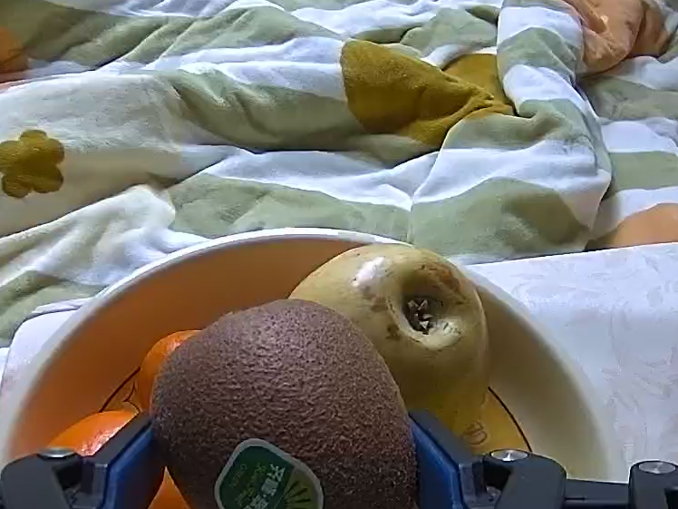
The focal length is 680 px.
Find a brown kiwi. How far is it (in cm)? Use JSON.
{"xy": [281, 426], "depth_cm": 11.6}
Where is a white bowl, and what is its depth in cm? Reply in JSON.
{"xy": [84, 366], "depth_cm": 21.8}
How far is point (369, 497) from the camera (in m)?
0.116
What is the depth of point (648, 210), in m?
0.543
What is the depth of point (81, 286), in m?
0.520
